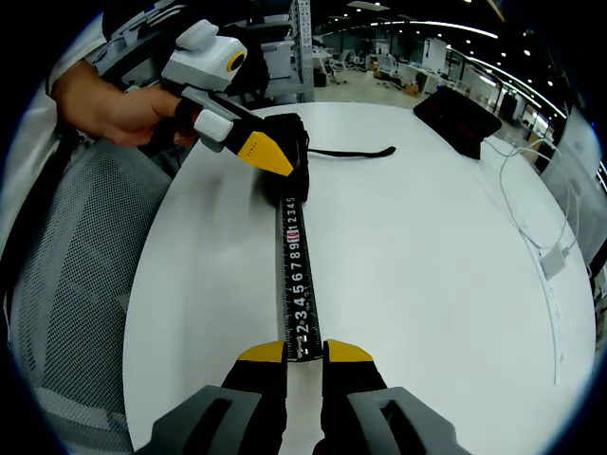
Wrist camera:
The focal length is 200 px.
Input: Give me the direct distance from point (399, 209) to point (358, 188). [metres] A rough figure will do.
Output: Somewhere around 0.06 m.
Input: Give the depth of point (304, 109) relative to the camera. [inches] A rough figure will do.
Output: Point (304, 109) sits about 16 in away.
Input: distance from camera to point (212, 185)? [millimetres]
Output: Close to 253 mm.
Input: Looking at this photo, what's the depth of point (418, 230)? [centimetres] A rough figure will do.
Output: Roughly 20 cm.
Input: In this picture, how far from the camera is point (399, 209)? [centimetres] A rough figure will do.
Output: Roughly 21 cm.
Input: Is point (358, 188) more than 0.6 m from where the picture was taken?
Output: no
